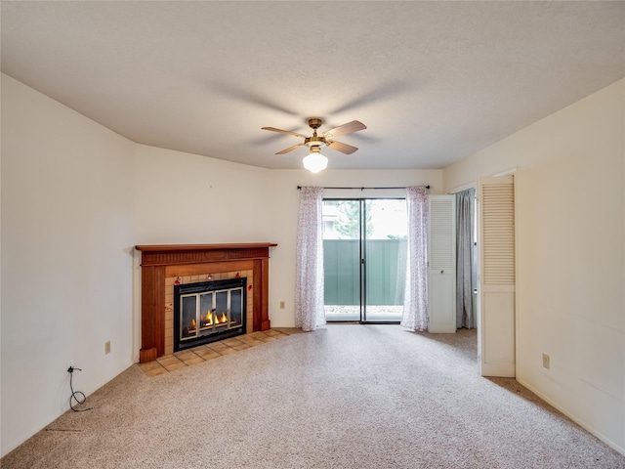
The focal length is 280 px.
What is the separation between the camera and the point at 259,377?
2.92 metres

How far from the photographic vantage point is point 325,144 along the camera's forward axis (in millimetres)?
2578

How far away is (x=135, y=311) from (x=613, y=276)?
4.40 meters

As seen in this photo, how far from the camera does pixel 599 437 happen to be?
2.04 metres

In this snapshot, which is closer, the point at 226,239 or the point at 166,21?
the point at 166,21

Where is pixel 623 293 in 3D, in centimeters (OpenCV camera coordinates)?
(210, 40, 192)

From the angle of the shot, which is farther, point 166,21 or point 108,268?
point 108,268

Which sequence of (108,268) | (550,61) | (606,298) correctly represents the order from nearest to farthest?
(550,61)
(606,298)
(108,268)

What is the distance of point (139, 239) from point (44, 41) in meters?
2.23

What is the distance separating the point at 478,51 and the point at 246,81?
4.75ft

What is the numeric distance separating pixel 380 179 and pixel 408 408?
327 centimetres

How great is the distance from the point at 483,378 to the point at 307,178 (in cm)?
344

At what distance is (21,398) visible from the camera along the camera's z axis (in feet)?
6.55

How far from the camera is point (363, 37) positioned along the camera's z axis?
1.51 metres

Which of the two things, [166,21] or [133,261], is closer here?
[166,21]

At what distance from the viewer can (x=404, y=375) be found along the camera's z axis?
9.70 feet

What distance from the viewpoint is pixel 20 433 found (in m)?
1.98

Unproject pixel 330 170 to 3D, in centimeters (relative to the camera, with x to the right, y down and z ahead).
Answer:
(29, -104, 460)

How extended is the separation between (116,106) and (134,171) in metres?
1.15

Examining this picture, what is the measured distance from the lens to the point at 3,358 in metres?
1.87

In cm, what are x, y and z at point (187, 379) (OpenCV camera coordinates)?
(-126, 147, 287)

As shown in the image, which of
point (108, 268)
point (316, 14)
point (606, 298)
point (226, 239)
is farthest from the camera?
point (226, 239)

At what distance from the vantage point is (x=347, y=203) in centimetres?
472
